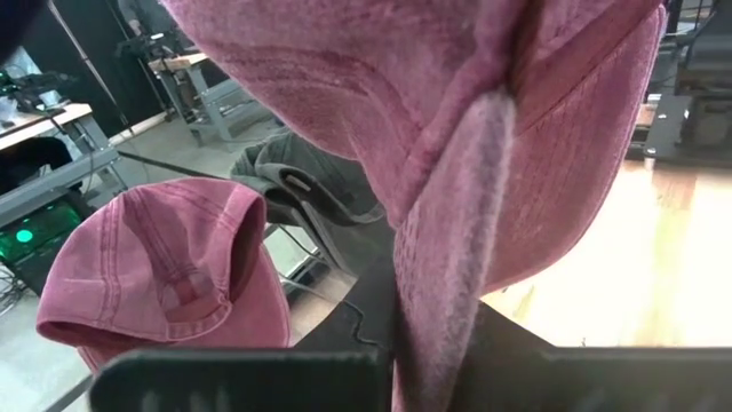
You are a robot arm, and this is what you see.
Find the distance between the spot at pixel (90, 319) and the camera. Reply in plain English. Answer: About 0.26 metres from the camera.
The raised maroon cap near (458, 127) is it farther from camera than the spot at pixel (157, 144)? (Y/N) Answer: N
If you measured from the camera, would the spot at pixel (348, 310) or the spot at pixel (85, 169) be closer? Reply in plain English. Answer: The spot at pixel (348, 310).
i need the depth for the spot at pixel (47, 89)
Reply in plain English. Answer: 2.46 metres.
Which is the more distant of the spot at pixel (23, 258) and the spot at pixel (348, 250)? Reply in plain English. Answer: The spot at pixel (23, 258), by depth.
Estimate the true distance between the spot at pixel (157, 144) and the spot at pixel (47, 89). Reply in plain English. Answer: roughly 1.56 metres
